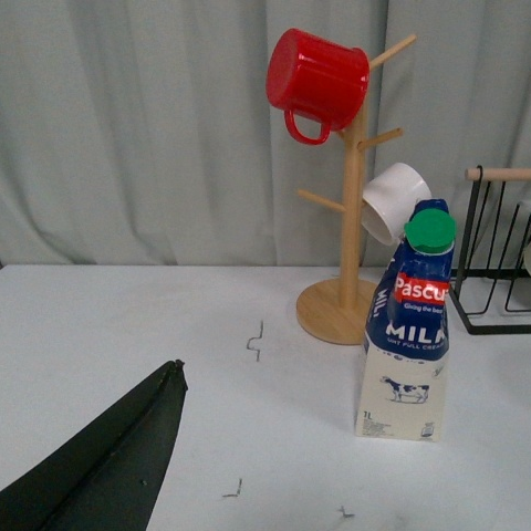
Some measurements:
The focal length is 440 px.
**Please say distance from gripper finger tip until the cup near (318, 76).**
0.318 m away.

